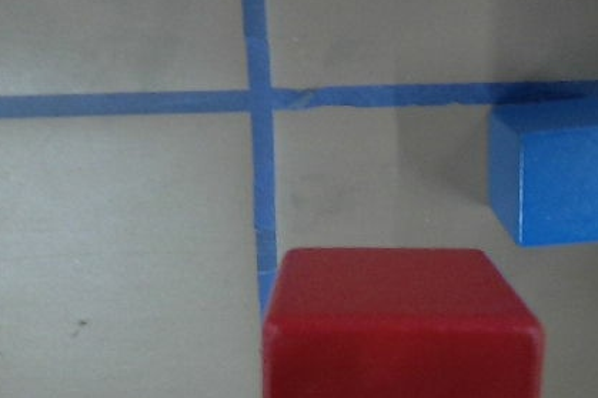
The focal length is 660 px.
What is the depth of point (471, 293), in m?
0.128
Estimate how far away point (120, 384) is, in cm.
34.3
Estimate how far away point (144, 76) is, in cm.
28.8
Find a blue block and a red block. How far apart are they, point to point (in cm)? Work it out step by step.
Blue block: pixel (565, 159), depth ≈ 25.6 cm
Red block: pixel (404, 354), depth ≈ 11.4 cm
Gap in the image plane ≈ 8.9 cm
Depth gap = 25.6 − 11.4 = 14.2 cm
Total distance = √(gap in the image plane² + depth gap²) = √(8.9² + 14.2²) = 16.8 cm
